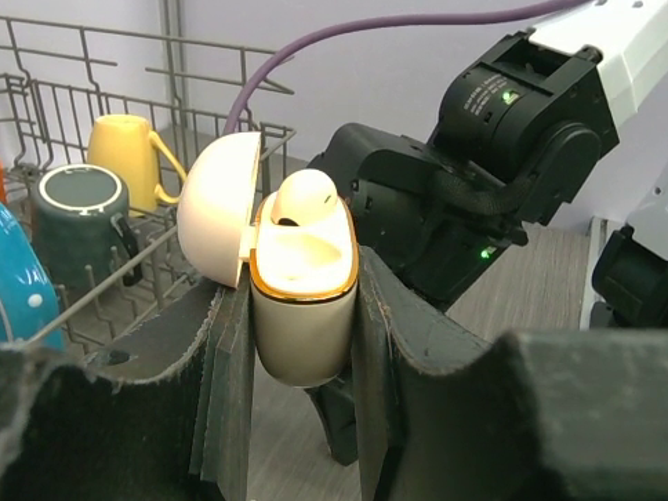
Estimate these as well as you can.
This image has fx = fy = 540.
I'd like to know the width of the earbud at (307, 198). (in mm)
Roughly 13 millimeters
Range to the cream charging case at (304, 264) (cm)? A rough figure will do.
Roughly 11 centimeters
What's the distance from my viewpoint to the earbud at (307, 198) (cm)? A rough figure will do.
Roughly 11 centimeters
